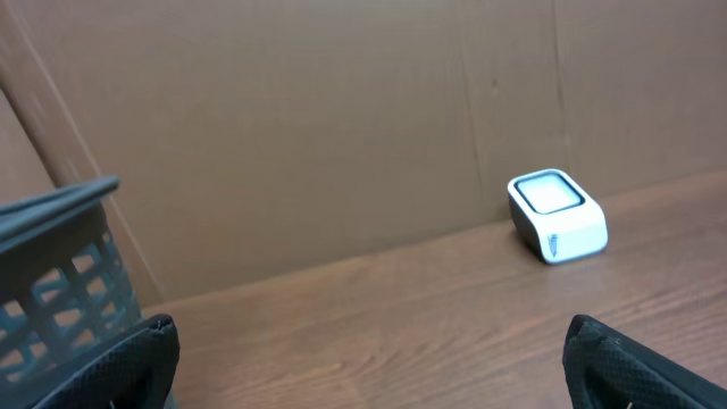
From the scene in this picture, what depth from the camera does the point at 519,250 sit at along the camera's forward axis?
534 millimetres

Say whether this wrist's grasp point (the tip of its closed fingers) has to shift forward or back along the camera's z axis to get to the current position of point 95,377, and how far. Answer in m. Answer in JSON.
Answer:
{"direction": "back", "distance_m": 0.027}

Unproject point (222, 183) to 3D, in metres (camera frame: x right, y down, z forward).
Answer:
(-0.253, -0.039, 0.639)

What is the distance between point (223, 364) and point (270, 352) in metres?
0.07

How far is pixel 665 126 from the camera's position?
1.956ft

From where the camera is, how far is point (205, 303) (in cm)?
65.1

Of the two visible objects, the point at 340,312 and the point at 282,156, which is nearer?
the point at 340,312

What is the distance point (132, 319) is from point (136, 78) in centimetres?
43.9

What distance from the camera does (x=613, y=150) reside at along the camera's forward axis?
0.61 m

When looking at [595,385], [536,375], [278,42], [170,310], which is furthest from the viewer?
[170,310]

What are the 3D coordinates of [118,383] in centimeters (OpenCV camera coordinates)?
(-5.1, 3.6, 7.4)

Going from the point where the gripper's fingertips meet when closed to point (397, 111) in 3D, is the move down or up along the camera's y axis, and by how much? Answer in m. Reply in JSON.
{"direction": "up", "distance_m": 0.184}

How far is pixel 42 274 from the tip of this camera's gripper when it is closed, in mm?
232

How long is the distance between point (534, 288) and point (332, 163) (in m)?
0.36

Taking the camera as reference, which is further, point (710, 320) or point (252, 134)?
point (252, 134)

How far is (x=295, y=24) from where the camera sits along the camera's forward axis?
0.55m

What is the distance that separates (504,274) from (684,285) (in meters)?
0.18

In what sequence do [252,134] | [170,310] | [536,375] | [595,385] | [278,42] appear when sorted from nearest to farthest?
[595,385] < [536,375] < [278,42] < [252,134] < [170,310]

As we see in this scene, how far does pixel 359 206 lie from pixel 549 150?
13.08 inches

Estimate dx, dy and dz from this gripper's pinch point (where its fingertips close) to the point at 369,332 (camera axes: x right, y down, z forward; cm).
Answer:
(0.3, 12.3, 36.3)

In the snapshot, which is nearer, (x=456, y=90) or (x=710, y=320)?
(x=710, y=320)

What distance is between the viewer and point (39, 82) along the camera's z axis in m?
0.58

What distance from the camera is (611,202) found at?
582 mm

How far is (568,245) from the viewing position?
48.1 centimetres

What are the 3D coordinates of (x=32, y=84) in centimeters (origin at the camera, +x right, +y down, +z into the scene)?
(-53.8, -19.4, 58.5)

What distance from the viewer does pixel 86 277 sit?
257mm

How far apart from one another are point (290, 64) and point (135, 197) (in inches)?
14.47
